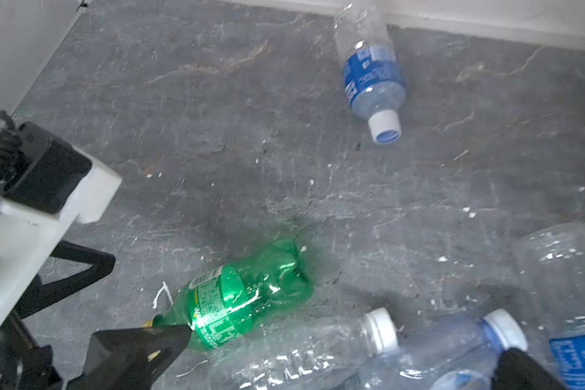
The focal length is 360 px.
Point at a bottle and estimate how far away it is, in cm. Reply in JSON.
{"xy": [373, 80], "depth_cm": 36.5}
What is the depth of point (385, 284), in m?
0.34
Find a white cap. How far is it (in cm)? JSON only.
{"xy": [384, 122], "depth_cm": 36.4}
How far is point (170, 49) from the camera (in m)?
0.52
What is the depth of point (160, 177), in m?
0.44
